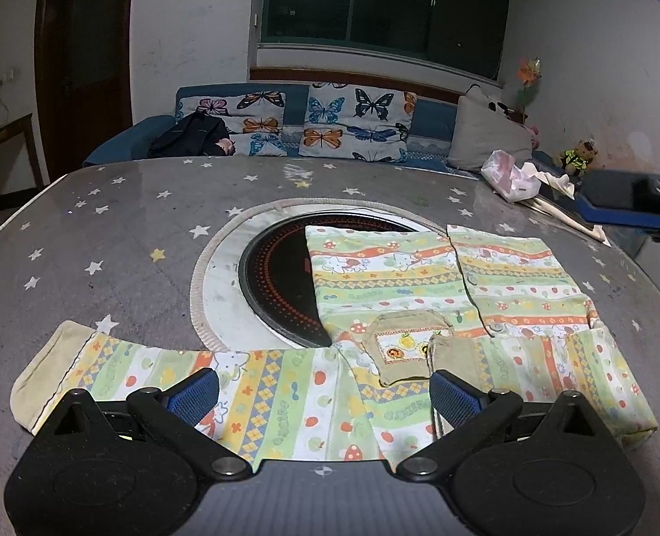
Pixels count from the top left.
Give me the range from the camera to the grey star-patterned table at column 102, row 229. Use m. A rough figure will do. 0.35 meters
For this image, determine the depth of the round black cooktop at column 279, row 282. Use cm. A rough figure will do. 31 centimeters
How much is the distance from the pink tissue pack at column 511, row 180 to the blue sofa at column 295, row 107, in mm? 1499 millimeters
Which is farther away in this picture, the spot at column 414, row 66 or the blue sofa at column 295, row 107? The spot at column 414, row 66
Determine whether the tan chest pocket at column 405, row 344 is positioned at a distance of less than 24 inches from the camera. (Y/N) Y
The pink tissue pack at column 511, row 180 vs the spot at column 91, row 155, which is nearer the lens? The pink tissue pack at column 511, row 180
